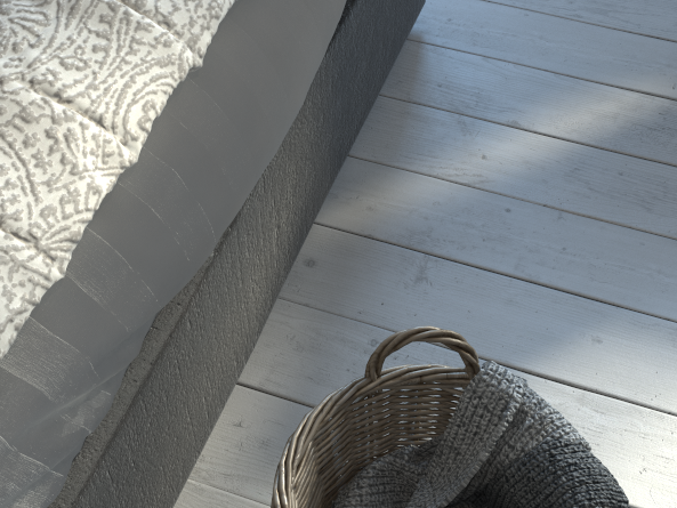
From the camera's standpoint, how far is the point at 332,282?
1515mm

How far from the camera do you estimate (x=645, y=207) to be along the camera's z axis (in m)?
1.61

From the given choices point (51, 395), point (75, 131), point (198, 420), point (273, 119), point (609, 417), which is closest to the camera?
point (51, 395)

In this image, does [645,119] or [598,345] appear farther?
[645,119]

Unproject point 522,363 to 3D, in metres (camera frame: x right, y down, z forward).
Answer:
(0.26, 0.15, 1.42)

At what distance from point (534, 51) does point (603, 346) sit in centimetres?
65

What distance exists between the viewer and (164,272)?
0.96 meters

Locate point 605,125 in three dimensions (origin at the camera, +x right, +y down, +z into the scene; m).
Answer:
(0.45, -0.22, 1.73)

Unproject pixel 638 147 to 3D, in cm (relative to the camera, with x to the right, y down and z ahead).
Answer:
(50, -17, 169)

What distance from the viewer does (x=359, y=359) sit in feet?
4.67

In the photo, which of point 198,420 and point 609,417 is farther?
point 609,417

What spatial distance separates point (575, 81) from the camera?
1.80 meters

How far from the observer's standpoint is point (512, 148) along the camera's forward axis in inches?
66.8

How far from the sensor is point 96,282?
0.89 metres

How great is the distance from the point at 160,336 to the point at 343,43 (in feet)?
1.84

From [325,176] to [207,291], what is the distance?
44cm

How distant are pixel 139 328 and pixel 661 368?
2.57ft

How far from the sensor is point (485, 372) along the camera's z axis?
1047mm

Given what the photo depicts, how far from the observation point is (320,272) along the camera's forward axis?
1526 millimetres

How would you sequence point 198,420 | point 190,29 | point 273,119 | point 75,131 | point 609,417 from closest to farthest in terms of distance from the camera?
point 75,131 → point 190,29 → point 273,119 → point 198,420 → point 609,417

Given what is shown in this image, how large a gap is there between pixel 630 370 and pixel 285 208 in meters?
0.53

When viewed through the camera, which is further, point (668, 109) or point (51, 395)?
point (668, 109)

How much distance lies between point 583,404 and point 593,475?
1.39 feet
